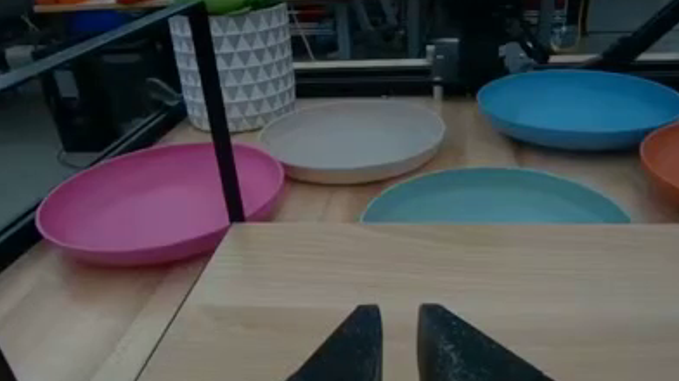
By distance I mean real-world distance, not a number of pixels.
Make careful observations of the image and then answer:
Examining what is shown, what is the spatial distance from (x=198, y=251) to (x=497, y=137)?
1.086ft

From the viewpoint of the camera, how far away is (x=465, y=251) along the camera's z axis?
0.31 m

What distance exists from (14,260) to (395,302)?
320 mm

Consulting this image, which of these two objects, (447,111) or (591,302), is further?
(447,111)

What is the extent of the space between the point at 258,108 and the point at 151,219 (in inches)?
8.59

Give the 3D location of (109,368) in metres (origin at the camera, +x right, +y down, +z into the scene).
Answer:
(-0.129, 0.100, 0.310)

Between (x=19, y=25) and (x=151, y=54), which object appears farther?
(x=19, y=25)

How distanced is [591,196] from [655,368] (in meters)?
0.22

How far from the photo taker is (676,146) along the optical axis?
48.6 cm

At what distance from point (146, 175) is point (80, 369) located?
24.9 cm

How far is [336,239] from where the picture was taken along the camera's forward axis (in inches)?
12.90

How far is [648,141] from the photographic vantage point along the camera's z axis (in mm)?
472

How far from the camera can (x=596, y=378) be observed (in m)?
0.22

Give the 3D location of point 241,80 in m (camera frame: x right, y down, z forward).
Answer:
(-0.106, -0.118, 0.625)

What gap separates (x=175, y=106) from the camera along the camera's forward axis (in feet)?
2.28

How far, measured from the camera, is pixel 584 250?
0.30 meters

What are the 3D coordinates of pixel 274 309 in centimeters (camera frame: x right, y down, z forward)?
(-3.2, 6.0, 27.8)

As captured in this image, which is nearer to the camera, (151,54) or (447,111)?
(447,111)

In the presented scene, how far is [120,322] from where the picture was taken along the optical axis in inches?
13.71

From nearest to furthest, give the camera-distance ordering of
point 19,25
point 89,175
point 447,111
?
point 89,175, point 447,111, point 19,25

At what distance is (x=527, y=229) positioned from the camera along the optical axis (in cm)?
32.1

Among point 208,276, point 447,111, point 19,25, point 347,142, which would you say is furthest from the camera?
point 19,25

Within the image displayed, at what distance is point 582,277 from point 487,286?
0.05 metres
